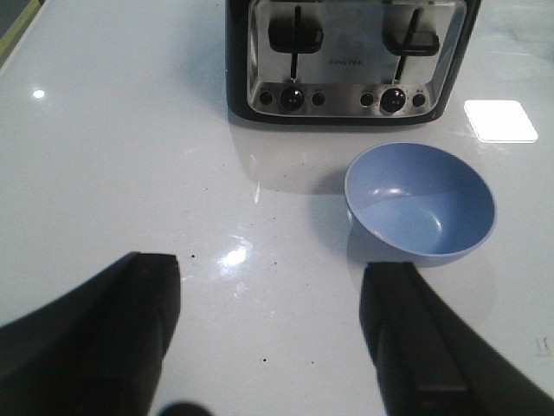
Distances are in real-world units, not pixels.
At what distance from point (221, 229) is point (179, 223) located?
0.042m

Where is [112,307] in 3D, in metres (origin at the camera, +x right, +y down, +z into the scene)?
(-0.035, 0.025, 0.090)

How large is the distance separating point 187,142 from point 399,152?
0.785 ft

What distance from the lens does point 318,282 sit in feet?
1.268

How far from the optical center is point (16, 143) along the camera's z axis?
0.489 metres

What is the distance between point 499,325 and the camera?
1.198 feet

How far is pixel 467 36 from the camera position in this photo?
1.415ft

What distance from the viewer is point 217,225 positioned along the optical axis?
1.387 ft

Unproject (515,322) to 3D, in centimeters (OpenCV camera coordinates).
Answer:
(20.4, 11.5, 36.7)

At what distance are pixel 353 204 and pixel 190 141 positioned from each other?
0.669 ft

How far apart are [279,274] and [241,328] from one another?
6.0 cm

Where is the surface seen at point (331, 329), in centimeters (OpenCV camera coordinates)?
(4.6, 11.8, 35.8)

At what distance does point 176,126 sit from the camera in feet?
1.689

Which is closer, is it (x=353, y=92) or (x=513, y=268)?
(x=513, y=268)

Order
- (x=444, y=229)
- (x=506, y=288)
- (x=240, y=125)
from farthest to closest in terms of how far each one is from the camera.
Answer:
(x=240, y=125), (x=444, y=229), (x=506, y=288)

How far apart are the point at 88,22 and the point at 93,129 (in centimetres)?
25.3

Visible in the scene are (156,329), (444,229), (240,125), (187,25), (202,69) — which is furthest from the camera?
(187,25)

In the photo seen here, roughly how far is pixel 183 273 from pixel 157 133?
19.4cm

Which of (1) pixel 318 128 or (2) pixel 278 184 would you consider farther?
(1) pixel 318 128

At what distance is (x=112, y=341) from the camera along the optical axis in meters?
0.081

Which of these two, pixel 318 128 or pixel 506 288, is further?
pixel 318 128

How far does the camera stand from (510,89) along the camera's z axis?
58.2cm

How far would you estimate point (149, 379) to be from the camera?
87 mm
